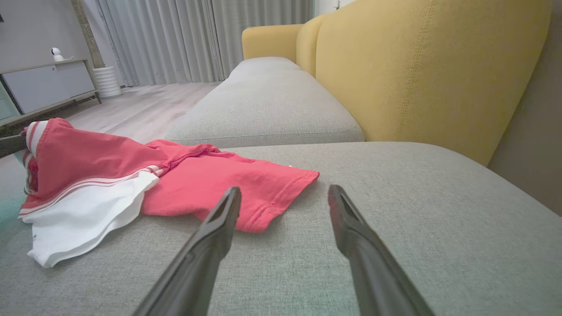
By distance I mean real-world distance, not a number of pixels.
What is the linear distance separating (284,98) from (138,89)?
3296 mm

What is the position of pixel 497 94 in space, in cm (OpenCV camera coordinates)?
(46.9, -17.6, 44.6)

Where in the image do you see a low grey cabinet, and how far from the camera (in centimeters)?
(48, 88), 182.9 centimeters

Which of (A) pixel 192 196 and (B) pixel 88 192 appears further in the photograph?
(B) pixel 88 192

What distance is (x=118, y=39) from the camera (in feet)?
9.956

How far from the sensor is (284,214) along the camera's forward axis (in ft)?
0.729

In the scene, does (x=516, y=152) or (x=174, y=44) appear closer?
(x=516, y=152)

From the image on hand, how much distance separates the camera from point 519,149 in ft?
1.582

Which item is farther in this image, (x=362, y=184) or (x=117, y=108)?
(x=117, y=108)

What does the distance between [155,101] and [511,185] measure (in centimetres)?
284.8

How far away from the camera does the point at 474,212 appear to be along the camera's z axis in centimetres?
22.5

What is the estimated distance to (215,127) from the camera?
0.563 meters

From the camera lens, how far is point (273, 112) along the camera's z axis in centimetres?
60.8

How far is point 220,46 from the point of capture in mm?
3136

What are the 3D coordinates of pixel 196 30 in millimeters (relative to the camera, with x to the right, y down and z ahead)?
(-1204, -2067, 3024)

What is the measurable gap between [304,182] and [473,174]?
10.10 inches

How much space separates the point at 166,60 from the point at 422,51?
3745mm

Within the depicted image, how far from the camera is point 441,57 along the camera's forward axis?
41.6 centimetres
